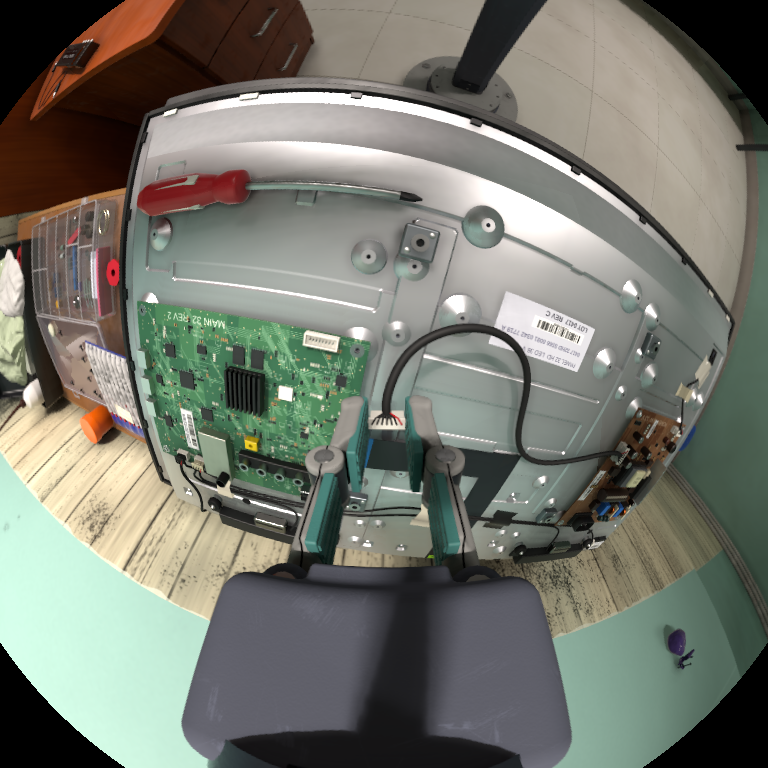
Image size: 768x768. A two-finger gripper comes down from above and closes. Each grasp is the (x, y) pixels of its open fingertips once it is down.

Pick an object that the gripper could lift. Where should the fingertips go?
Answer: [[379, 242], [450, 264]]

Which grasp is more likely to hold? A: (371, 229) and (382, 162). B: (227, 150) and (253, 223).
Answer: B

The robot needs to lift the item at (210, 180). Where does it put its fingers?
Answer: [[254, 221], [265, 156]]

